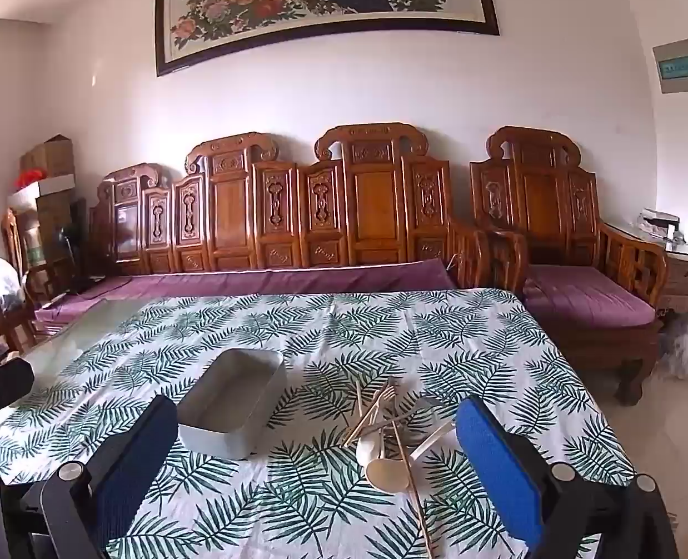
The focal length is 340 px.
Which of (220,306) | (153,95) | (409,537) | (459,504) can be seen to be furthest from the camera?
(153,95)

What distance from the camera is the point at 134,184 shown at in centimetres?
166.3

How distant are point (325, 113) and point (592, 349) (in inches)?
58.51

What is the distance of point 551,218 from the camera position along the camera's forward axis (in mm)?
1401

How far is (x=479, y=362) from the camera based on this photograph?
58.9 cm

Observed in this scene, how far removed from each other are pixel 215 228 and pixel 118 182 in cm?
76.7

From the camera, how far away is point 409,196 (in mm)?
1497

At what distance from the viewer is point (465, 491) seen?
33.3cm

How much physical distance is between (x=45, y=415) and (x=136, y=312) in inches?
19.86

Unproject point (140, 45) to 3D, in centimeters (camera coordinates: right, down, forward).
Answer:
(-117.0, -145.1, 142.6)

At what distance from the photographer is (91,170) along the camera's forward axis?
5.580 feet

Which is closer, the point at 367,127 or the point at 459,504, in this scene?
the point at 459,504

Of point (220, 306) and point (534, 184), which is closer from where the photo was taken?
point (220, 306)

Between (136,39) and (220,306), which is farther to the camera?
(136,39)

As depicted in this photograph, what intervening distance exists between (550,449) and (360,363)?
0.37 metres

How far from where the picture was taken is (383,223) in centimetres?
152.7

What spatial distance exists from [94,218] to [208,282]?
1.09m

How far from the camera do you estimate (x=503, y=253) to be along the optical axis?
3.534 feet

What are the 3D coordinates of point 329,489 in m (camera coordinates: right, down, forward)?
(-0.013, 0.250, 0.355)

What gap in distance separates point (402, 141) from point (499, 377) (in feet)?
4.03

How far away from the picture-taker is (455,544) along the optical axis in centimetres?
26.6

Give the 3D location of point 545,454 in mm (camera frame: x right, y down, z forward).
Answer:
(280, 229, 362)

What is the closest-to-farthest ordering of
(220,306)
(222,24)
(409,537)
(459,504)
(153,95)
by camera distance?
1. (409,537)
2. (459,504)
3. (220,306)
4. (222,24)
5. (153,95)
